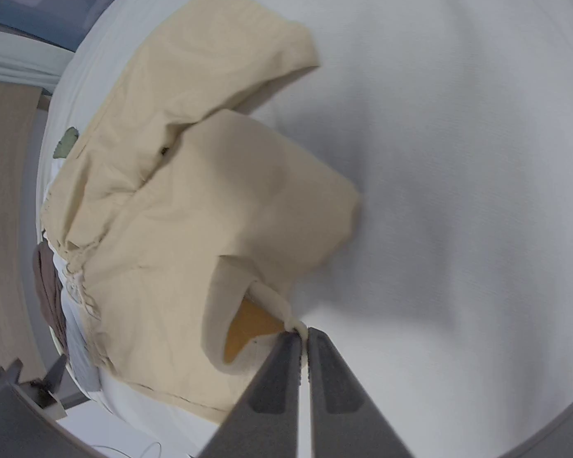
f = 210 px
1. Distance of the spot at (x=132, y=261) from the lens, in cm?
19.3 cm.
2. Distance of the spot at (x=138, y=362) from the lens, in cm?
20.9 cm.
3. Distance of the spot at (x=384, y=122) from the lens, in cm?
9.6 cm.
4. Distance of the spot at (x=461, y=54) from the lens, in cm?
6.7 cm.
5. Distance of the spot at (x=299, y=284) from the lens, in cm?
12.6 cm.
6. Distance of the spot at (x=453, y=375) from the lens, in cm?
7.8 cm.
